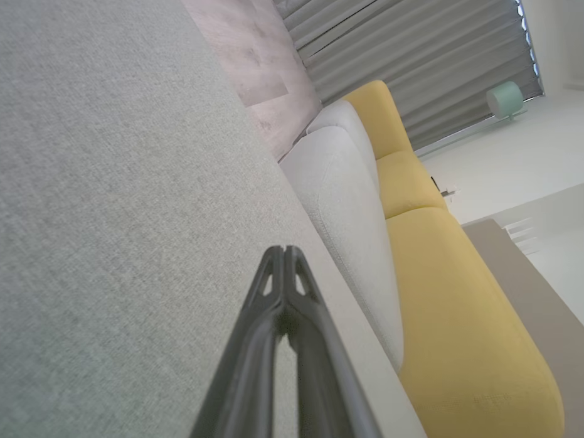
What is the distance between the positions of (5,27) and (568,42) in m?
4.042

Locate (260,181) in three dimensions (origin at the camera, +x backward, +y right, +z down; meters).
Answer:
(-0.317, -0.033, -0.038)

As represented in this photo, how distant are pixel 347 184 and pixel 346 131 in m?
0.839

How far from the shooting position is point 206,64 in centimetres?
33.1

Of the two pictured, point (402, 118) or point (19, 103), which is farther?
point (402, 118)

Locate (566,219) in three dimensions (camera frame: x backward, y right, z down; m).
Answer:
(-1.698, 1.529, 0.005)

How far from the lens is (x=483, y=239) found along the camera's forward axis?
167.8 centimetres

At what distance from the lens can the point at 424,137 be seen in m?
3.394

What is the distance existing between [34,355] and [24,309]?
0.017 meters

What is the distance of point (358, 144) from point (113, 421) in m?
1.744

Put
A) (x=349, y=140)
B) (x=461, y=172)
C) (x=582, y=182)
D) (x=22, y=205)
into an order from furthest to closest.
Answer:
(x=461, y=172)
(x=582, y=182)
(x=349, y=140)
(x=22, y=205)

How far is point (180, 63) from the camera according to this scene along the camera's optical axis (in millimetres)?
274

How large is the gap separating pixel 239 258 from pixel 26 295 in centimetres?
13.4

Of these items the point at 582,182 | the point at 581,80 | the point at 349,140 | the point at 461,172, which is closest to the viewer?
the point at 349,140

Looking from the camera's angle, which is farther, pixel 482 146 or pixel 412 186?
pixel 482 146

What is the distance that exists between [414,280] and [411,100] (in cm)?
268.7

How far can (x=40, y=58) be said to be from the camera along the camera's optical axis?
0.490 feet

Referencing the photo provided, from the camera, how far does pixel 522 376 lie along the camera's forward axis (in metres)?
0.716

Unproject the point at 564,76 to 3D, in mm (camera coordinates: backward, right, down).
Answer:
(-2894, 2576, -1345)

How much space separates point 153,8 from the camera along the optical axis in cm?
28.0

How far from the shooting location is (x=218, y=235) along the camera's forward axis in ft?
0.709

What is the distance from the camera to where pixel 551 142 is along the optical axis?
2.183 m

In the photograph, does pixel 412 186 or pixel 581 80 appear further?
pixel 581 80
